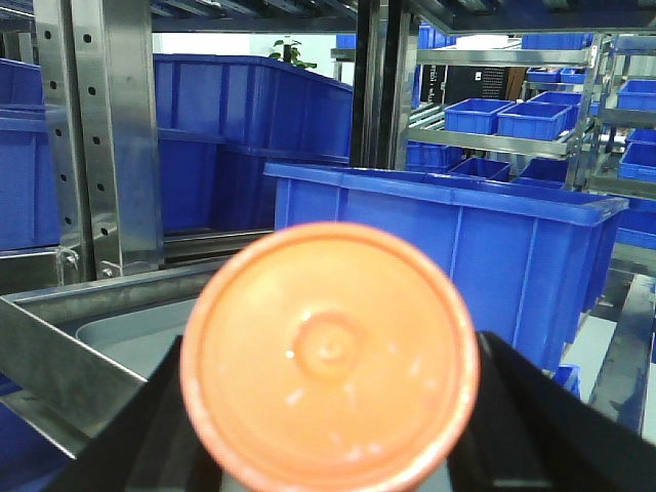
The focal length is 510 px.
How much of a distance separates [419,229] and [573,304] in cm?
16.0

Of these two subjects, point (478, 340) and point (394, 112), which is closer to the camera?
point (478, 340)

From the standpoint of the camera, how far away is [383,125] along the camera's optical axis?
3.309ft

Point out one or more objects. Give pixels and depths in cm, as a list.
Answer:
- orange capacitor (328, 354): 9.0 cm

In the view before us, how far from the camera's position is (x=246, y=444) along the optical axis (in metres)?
0.08

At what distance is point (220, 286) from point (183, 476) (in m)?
0.03

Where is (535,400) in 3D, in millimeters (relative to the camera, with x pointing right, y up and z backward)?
(35, -29, -86)

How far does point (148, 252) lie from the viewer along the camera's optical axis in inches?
23.96

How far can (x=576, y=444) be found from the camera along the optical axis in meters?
0.07

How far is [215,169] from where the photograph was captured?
95.8 centimetres

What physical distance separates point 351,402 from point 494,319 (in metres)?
0.44

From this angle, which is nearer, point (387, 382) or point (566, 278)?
point (387, 382)

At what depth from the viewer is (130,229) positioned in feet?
1.92

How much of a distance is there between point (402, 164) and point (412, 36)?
9.78 inches

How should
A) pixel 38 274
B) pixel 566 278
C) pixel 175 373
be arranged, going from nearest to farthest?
pixel 175 373 < pixel 566 278 < pixel 38 274

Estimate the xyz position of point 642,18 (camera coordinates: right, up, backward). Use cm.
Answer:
(55.2, 37.0, -89.4)

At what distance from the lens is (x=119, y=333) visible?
50.7cm

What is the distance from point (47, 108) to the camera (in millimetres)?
569
